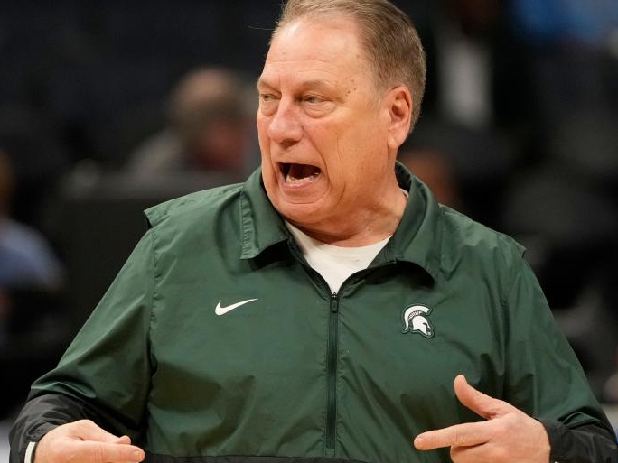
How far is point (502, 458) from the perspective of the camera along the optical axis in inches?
175

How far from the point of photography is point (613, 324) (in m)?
13.9

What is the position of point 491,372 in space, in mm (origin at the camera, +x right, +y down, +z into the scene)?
(273, 211, 4873)

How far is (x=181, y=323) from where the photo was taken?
15.9ft

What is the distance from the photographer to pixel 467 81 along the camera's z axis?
53.3ft

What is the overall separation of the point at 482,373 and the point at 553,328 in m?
0.19

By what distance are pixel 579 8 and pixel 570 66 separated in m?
0.61

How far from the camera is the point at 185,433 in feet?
15.7

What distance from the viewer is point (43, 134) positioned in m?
15.7

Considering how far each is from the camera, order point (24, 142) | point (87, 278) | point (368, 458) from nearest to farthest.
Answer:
point (368, 458) < point (87, 278) < point (24, 142)

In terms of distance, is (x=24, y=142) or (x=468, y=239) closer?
(x=468, y=239)

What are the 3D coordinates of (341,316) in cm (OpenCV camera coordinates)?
(5, 13, 483)

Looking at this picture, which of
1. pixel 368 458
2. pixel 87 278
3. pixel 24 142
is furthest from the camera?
pixel 24 142

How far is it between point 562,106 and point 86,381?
40.1ft

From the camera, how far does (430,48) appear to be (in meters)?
14.8

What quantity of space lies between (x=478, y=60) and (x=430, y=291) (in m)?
11.1

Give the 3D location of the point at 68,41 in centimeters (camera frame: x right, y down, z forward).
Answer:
(-128, -101, 1727)

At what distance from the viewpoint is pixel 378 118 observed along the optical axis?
4.94 metres

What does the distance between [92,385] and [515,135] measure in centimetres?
1155

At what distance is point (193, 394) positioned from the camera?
188 inches

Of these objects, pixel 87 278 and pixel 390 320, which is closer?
pixel 390 320

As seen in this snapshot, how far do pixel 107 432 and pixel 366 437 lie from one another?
1.43 ft

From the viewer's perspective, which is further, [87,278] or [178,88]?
[178,88]
